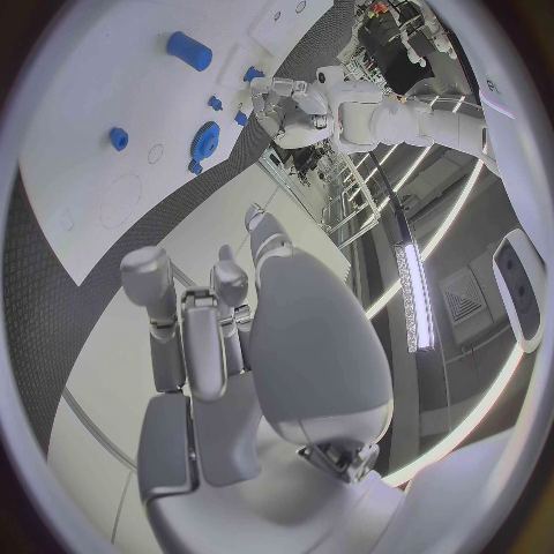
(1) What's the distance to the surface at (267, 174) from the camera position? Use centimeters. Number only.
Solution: 133.6
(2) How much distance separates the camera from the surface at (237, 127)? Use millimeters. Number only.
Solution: 294
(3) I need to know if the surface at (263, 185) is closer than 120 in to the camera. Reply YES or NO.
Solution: YES.
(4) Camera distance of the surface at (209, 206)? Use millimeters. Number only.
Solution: 1072
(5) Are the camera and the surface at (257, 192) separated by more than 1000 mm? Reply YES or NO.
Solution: YES.
